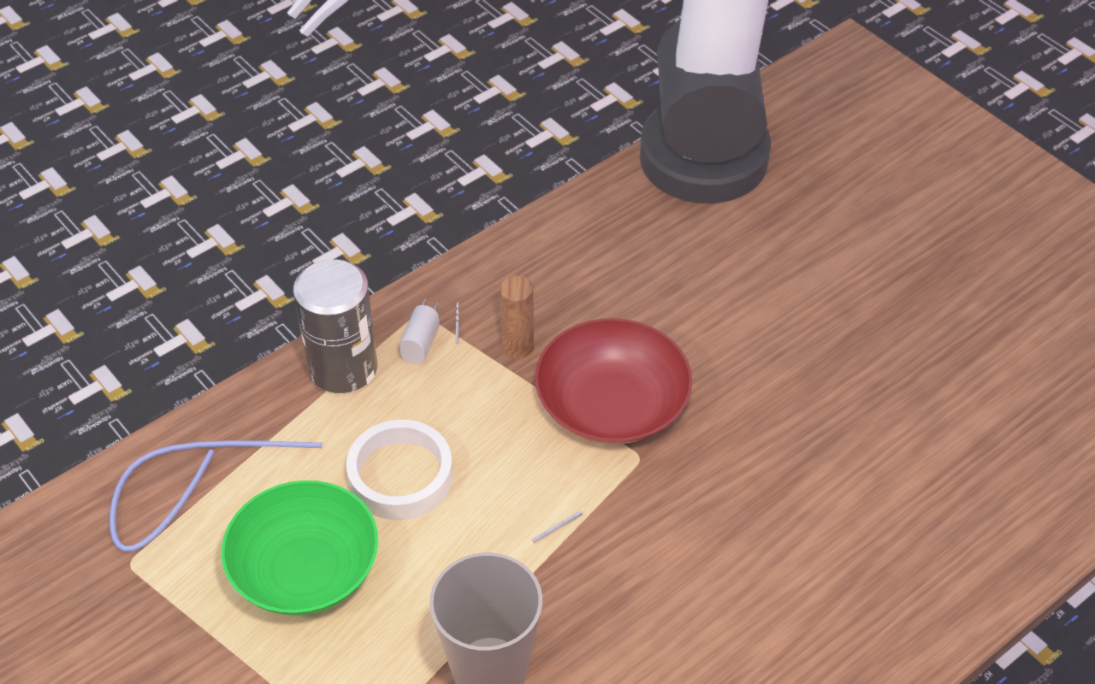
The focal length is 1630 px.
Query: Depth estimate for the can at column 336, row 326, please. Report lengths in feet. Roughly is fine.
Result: Maybe 5 feet.
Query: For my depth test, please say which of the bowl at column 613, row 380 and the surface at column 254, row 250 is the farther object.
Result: Looks like the surface at column 254, row 250.
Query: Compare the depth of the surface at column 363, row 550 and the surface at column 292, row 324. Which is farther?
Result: The surface at column 292, row 324 is the more distant one.
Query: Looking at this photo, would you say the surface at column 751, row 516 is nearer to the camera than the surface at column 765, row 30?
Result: Yes
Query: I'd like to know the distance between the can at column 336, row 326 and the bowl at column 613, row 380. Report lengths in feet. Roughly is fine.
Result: Close to 1 foot.
